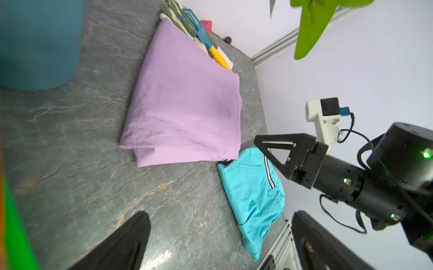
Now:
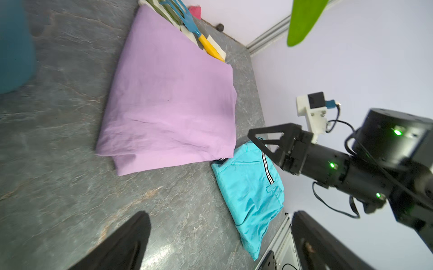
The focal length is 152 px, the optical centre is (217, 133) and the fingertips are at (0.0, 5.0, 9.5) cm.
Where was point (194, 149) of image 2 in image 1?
[203, 148]
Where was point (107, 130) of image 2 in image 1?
[131, 125]
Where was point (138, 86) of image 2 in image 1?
[158, 88]
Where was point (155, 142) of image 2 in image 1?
[171, 138]
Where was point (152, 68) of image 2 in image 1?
[170, 73]
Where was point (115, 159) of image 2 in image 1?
[136, 151]
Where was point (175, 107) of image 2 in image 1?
[188, 109]
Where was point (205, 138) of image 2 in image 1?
[213, 139]
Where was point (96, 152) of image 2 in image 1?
[120, 144]
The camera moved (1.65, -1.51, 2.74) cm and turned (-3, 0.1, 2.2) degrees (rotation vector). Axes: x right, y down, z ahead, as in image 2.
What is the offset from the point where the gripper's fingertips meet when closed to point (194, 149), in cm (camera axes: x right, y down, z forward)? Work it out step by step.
In image 1: (203, 148)
Lens distortion: small
With the camera's turn undone = (203, 148) rotated by (3, -0.1, -2.2) degrees = (203, 141)
Shift in x = 203 - 194 = 9 px, too small to triangulate
Estimated depth ≈ 30.4 cm
Right of the camera = (x - centre x) * depth / focal length = (194 - 217) * 30.4 / 152 = -4.6 cm
Down from the camera = (y - centre y) * depth / focal length = (149 - 133) * 30.4 / 152 = 3.2 cm
From the fingertips = (right, down, depth) - fingertips = (-4.6, 3.2, 30.4) - (0.0, 5.0, 9.5) = (-4.6, -1.8, 20.9) cm
If I closed now, would that point be between the fingertips? no
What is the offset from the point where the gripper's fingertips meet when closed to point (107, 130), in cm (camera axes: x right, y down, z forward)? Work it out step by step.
In image 1: (131, 125)
Lens distortion: small
With the camera's turn undone = (131, 125) rotated by (3, -0.1, -2.2) degrees = (130, 120)
Shift in x = 130 - 107 = 23 px
Pixels from centre = 130 - 217 = -87 px
Depth = (focal length * move right - pixels from centre * move ahead) / shift = (152 * 1.65 - (-87) * 2.74) / 23 = (250.8 - (-238.38)) / 23 = 489.18 / 23 = 21.3 cm
Right of the camera = (x - centre x) * depth / focal length = (107 - 217) * 21.3 / 152 = -15.4 cm
Down from the camera = (y - centre y) * depth / focal length = (130 - 133) * 21.3 / 152 = -0.4 cm
From the fingertips = (right, down, depth) - fingertips = (-15.4, -0.4, 21.3) - (0.0, 5.0, 9.5) = (-15.4, -5.4, 11.8) cm
If I closed now, would that point be between the fingertips? no
